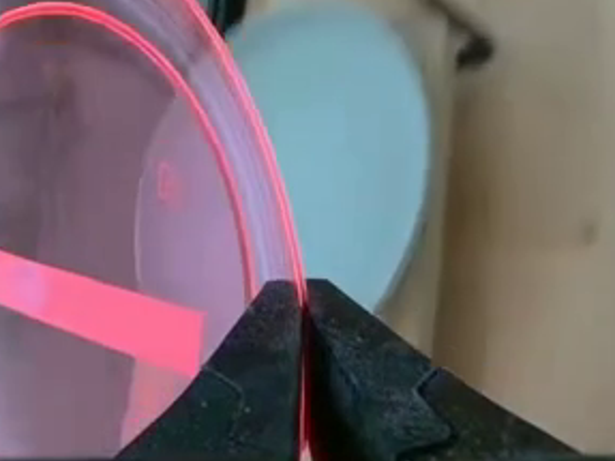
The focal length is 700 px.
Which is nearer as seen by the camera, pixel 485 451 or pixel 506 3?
pixel 485 451

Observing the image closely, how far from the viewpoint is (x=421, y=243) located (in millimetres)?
292

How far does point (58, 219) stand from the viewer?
0.141 metres

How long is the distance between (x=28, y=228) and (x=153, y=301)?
38 mm

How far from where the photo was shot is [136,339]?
0.131 meters

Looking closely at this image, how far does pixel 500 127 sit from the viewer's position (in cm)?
34.0

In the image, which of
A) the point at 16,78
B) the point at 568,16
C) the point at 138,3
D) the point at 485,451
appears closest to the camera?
the point at 485,451

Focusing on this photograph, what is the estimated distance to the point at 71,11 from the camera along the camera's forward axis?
13.5 cm

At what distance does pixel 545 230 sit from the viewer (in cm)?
31.5

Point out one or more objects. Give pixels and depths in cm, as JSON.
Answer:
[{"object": "neon pink plate", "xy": [39, 232], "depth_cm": 14.4}]

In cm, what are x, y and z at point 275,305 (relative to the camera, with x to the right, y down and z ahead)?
(-0.4, 1.0, 9.3)

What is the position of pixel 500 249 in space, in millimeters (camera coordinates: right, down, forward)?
(87, 8, 327)

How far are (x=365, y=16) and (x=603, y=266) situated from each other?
0.475 feet

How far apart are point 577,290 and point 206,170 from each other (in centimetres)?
22.4

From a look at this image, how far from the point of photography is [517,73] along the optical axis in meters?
0.340

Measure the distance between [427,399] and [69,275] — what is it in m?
0.093

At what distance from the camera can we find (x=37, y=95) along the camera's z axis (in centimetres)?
14.3

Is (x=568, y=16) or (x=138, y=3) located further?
(x=568, y=16)
